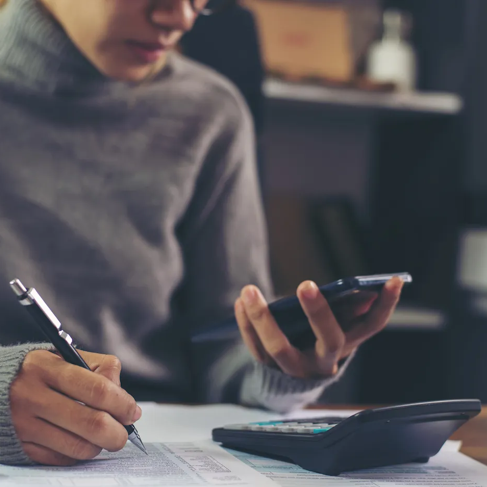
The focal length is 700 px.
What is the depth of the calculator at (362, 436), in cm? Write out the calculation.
Endpoints: (213, 441), (480, 409)
Actual size ≈ 19.2 cm
Size in the image = √((480 - 213)² + (441 - 409)²) = 269 px
Distance from the camera = focal length · actual size / size in the image = 700 · 19.2 / 269 = 50.0 cm
